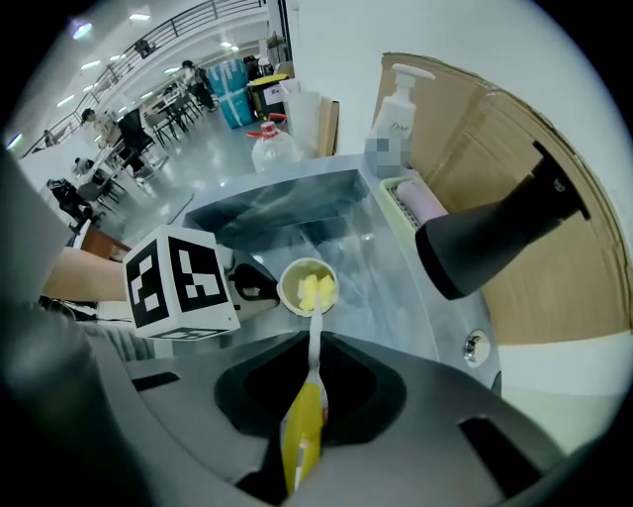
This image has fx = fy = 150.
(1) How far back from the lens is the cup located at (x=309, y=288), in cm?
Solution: 23.5 centimetres.
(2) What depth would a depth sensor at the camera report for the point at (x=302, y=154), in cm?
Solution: 64.0 centimetres.
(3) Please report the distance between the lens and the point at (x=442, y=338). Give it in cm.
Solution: 13.5 centimetres.
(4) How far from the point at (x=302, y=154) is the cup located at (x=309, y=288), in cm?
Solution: 68.4 centimetres.
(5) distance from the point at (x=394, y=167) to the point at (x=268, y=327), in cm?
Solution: 36.1 centimetres.
